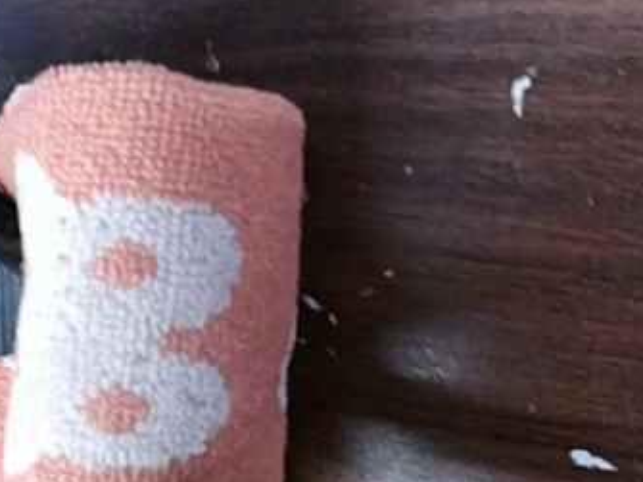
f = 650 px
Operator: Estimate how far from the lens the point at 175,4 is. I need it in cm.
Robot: Around 13.0 centimetres.
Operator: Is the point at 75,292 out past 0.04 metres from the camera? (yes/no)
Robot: Yes.
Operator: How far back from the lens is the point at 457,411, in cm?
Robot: Around 11.9 centimetres.
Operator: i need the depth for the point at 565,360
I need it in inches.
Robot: Around 4.3 inches.
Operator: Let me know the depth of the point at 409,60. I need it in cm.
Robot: Around 11.3 centimetres.
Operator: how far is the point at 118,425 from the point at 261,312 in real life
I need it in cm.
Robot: Around 2.7 centimetres.
